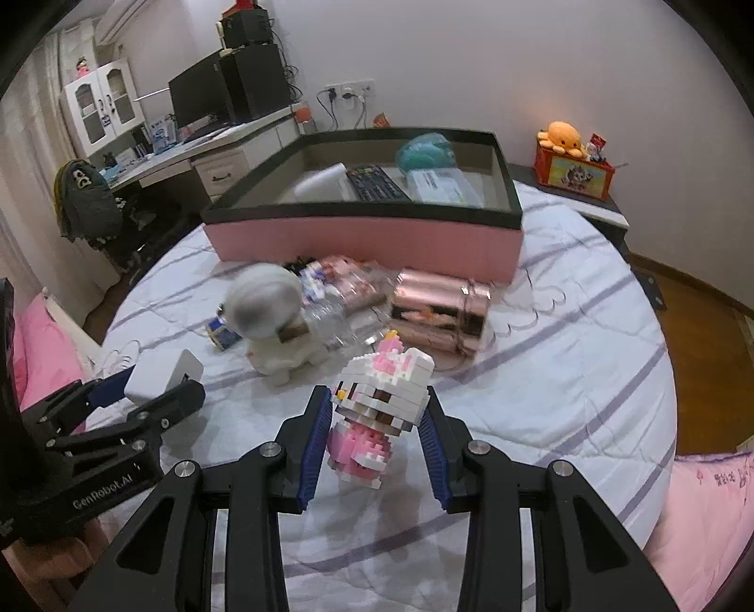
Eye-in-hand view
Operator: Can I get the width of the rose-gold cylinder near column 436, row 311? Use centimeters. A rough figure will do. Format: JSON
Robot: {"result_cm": 5}
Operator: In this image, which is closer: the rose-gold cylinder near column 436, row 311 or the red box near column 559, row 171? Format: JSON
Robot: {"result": "rose-gold cylinder"}
